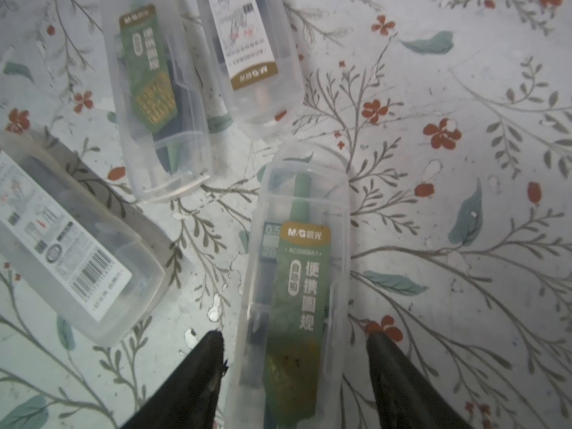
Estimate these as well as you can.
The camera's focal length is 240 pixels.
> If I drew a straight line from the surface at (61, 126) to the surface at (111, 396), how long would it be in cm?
15.0cm
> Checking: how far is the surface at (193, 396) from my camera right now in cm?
6.5cm
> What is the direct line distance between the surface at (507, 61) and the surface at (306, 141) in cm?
11.2cm
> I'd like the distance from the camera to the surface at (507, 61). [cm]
12.0cm
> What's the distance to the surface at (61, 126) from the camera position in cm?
15.5cm
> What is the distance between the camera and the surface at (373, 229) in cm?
11.7cm
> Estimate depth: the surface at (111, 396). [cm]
12.4cm
